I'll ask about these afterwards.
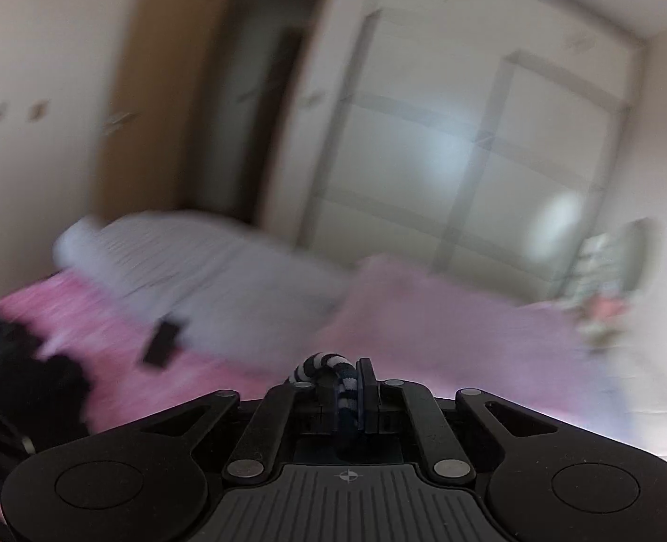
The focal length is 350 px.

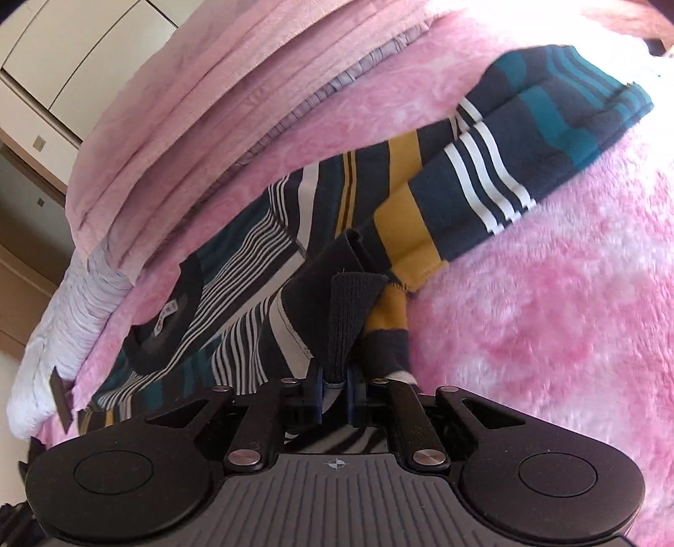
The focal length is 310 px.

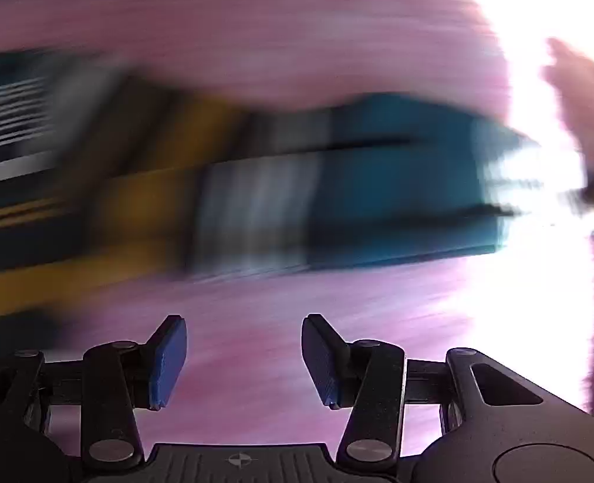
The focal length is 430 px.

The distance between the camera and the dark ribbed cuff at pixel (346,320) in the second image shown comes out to one hundred thirty-three millimetres.
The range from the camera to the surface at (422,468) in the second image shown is fifty-five millimetres.
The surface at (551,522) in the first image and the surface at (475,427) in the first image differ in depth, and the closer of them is the surface at (551,522) in the first image.
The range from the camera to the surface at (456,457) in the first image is fifty-nine millimetres.
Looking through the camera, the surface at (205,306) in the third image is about two hundred five millimetres away.
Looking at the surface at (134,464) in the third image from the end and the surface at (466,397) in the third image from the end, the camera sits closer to the surface at (134,464) in the third image from the end.
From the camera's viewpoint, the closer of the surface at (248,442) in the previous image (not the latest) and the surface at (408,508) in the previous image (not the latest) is the surface at (408,508) in the previous image (not the latest).
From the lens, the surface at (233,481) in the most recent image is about fifty-two millimetres away.
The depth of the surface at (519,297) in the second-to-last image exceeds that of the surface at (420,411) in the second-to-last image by seventy-nine millimetres.
